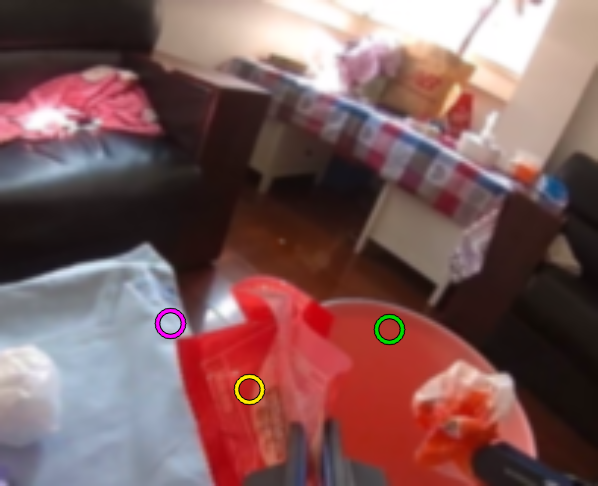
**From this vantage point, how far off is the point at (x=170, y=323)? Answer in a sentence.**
Along the camera's viewing axis, the point at (x=170, y=323) is 32 centimeters out.

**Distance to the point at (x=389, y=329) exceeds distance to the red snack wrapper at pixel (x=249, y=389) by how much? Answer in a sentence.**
Behind the red snack wrapper at pixel (x=249, y=389), at a greater camera distance, sits the point at (x=389, y=329), by 24 centimeters.

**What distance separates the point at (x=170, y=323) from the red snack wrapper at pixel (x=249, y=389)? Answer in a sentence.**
The distance separating the point at (x=170, y=323) and the red snack wrapper at pixel (x=249, y=389) is roughly 20 centimeters.

